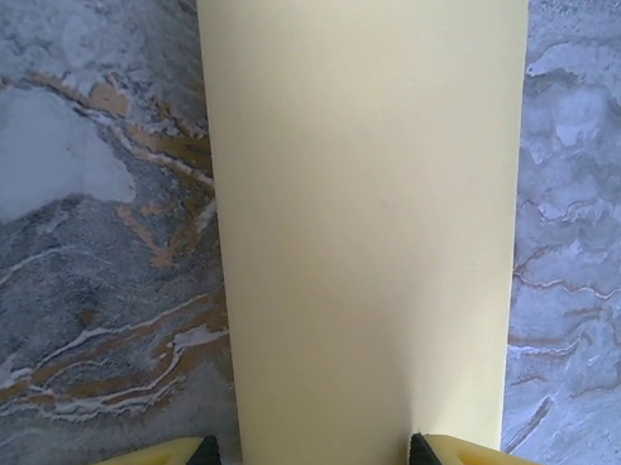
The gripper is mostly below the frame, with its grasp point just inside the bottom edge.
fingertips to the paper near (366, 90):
Right by 0.9 cm, then up by 6.3 cm, then forward by 2.5 cm.
